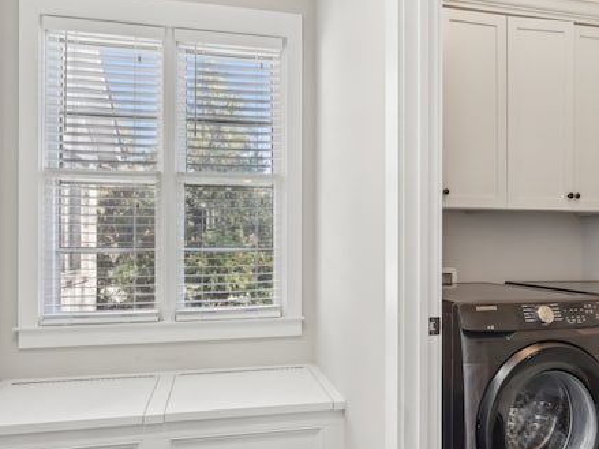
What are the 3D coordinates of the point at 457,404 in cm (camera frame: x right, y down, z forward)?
(54, 62, 133)

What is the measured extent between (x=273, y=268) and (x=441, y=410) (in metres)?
1.30

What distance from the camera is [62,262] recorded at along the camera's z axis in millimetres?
2102

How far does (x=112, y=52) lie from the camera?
2.21 metres

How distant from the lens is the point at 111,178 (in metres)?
2.18

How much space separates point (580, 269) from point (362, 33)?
1.94m

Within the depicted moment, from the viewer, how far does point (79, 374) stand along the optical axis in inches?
81.5

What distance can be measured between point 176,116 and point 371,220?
138cm

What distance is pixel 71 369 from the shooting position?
81.3 inches

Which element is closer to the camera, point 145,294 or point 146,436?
point 146,436

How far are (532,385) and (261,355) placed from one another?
140 centimetres

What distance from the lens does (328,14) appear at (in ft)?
7.19

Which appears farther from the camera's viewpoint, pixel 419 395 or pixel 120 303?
pixel 120 303

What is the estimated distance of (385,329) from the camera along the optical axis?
1.38 meters

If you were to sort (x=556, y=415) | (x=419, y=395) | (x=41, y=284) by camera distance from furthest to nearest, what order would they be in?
(x=41, y=284)
(x=556, y=415)
(x=419, y=395)

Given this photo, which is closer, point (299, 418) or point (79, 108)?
point (299, 418)

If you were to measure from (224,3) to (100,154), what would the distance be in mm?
1152

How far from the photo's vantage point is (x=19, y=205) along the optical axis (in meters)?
2.04

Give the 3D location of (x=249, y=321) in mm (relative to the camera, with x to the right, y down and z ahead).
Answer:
(-305, 580, 2274)

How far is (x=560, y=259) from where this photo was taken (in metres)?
2.39

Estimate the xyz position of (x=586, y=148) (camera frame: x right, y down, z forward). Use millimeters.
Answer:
(1510, -398, 2136)

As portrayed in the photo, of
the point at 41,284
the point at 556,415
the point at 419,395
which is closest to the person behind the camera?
the point at 419,395

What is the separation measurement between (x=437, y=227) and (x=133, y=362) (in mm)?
1808
